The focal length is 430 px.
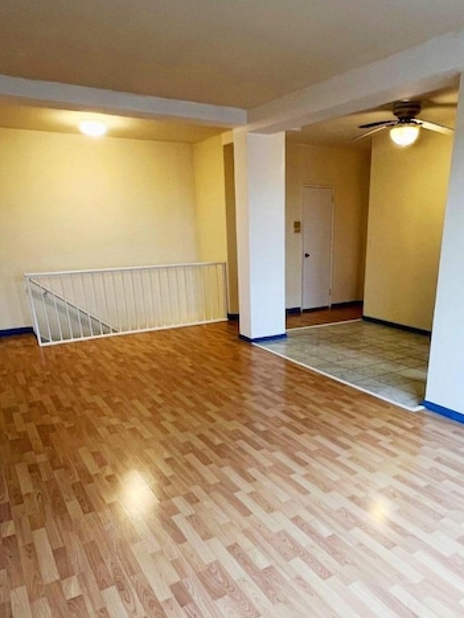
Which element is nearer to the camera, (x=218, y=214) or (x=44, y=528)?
(x=44, y=528)

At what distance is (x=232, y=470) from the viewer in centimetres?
266

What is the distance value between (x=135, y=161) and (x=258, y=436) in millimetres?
5322

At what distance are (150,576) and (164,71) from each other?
3.65 m

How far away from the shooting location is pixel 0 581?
187 centimetres

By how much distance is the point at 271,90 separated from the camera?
4.38 meters

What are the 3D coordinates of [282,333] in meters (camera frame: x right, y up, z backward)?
(0.72, -0.39, -5.84)

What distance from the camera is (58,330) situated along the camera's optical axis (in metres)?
6.64

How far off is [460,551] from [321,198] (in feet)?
21.3

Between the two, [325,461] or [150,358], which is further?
[150,358]

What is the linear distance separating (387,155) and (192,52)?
3.66 m

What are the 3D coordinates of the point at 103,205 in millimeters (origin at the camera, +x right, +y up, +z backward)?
(-1827, 1419, -7047)

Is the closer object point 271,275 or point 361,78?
point 361,78

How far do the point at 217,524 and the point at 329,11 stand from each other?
293 cm

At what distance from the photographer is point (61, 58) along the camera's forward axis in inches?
142

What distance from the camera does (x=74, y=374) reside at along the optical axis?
4720mm

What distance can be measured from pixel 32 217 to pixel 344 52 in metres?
4.85

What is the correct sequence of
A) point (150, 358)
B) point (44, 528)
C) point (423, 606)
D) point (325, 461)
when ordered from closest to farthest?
1. point (423, 606)
2. point (44, 528)
3. point (325, 461)
4. point (150, 358)

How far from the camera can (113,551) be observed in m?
2.00

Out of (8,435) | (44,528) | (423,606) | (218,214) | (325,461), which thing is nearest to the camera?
(423,606)

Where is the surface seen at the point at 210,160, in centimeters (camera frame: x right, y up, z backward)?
(-24, 213, -708)

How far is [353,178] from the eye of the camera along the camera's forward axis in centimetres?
782

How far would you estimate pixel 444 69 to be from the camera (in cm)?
301
